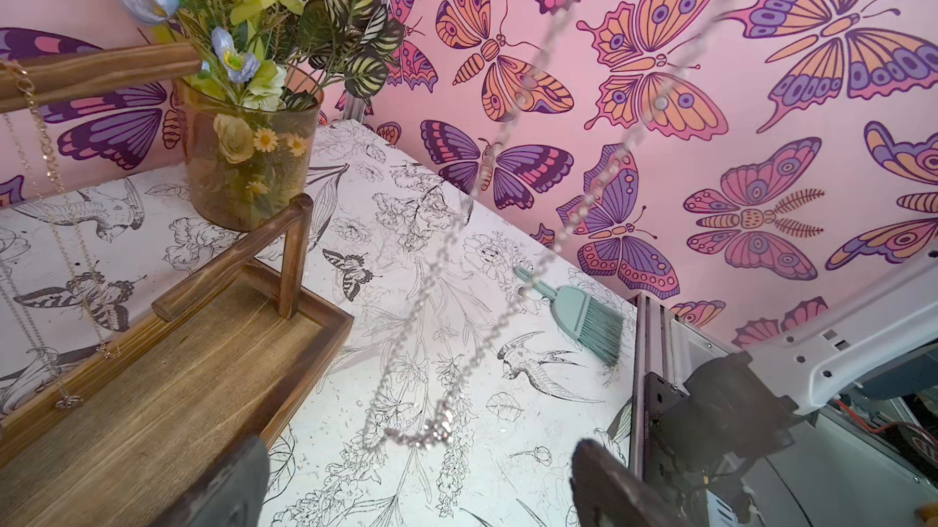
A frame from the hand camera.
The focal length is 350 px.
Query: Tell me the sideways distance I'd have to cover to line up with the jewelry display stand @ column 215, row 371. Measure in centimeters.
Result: Left: 19.6 centimeters.
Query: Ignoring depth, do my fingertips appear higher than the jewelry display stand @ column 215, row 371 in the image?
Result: No.
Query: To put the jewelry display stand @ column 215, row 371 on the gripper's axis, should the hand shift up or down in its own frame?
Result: Down.
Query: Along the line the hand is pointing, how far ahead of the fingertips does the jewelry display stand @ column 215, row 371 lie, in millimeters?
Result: ~189 millimeters.
